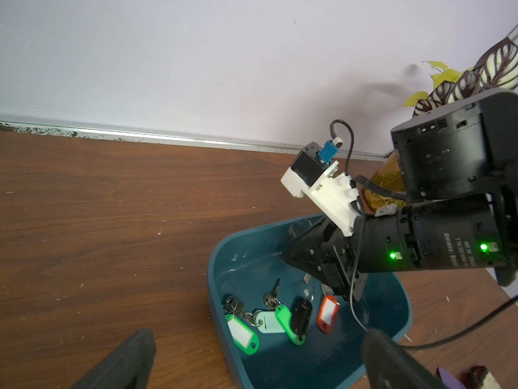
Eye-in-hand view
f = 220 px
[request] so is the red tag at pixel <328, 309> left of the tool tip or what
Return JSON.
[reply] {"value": false}
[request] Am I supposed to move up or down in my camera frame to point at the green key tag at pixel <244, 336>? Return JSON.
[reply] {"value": "down"}
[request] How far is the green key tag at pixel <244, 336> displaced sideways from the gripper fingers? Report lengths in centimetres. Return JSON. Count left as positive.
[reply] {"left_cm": 1.1}
